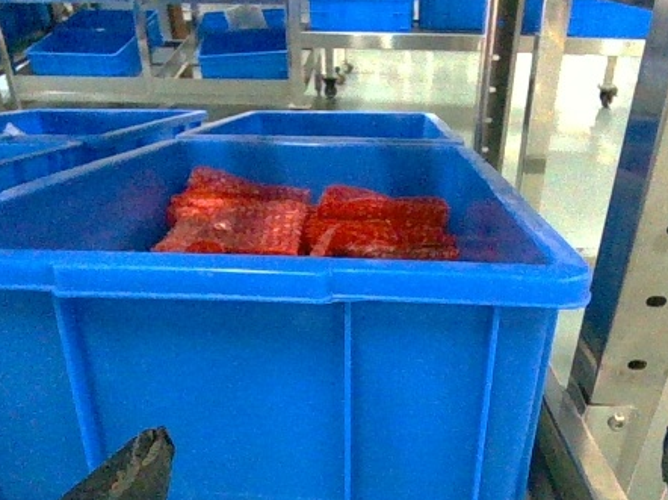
Laterally, the large blue bin at (328, 393) lies away from the gripper tips by 25 mm to the left.
The forward offset of the large blue bin at (328, 393) from the gripper's fingertips along the gripper's pointing direction is 159 mm.
